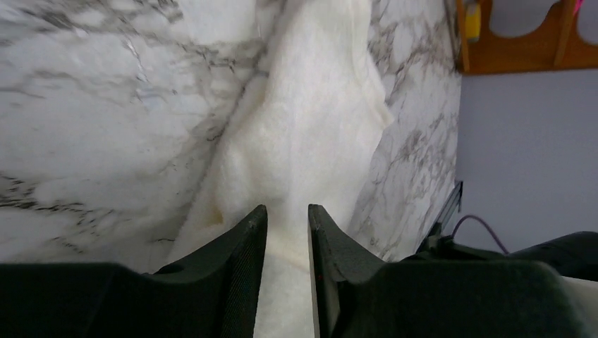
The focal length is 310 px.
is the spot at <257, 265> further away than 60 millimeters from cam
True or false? True
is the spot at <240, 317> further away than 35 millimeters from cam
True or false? True
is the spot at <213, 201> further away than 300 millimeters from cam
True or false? False
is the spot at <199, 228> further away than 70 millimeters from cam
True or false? True
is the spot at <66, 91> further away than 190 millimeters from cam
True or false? False
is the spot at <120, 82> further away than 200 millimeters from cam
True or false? False
